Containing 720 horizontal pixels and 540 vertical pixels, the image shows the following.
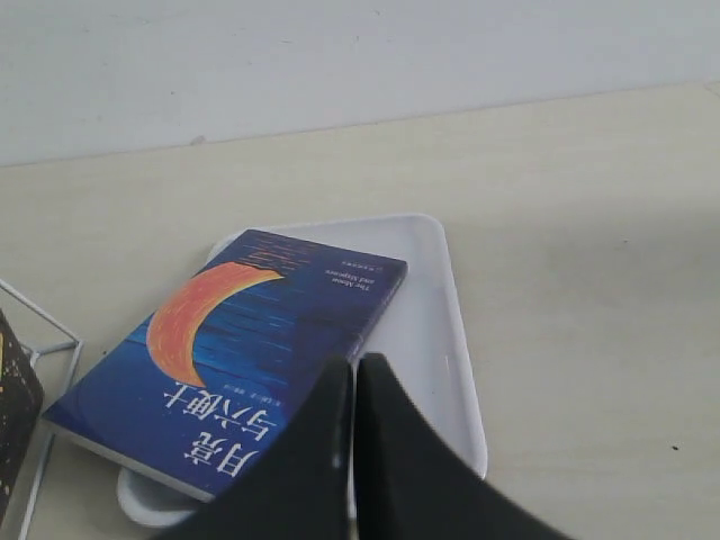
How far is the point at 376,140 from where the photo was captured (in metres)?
0.635

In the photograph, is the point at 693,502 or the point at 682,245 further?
the point at 682,245

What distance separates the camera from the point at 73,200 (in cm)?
60.8

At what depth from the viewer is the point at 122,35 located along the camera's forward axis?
61.9cm

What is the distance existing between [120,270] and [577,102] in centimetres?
52.2

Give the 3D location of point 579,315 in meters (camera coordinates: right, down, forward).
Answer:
(0.147, 0.045, 0.370)

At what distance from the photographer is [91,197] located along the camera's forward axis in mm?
610

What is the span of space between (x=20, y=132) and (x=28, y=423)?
474 millimetres

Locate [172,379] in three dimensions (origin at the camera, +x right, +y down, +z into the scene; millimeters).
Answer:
(-113, 81, 339)

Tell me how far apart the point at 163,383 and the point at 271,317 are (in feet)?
0.258

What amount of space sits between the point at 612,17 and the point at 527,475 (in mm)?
519

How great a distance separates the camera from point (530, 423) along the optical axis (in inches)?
12.16

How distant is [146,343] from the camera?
0.366m

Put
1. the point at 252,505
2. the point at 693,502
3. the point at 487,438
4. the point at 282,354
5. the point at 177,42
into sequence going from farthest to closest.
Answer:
the point at 177,42 > the point at 282,354 > the point at 487,438 > the point at 693,502 > the point at 252,505

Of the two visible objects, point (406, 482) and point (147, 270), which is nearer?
point (406, 482)

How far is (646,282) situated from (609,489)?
167mm

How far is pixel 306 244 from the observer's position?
0.448 metres

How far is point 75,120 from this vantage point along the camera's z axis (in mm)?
682

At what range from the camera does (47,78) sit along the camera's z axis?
0.648 metres

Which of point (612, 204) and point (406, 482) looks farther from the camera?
point (612, 204)

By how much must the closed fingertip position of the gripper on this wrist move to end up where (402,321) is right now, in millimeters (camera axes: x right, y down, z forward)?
(31, 20, 265)

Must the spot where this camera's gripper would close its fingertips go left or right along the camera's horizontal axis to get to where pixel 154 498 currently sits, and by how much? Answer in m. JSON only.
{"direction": "left", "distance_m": 0.106}

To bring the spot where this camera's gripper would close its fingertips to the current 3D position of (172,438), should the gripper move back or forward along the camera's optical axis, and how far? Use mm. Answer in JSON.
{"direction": "forward", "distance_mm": 185}

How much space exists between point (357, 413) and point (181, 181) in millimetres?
561

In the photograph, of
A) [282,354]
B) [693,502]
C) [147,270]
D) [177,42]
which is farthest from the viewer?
[177,42]

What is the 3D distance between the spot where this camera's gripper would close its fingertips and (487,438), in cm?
21.1

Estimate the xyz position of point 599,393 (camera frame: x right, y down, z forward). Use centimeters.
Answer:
(13.8, 8.4, 32.0)
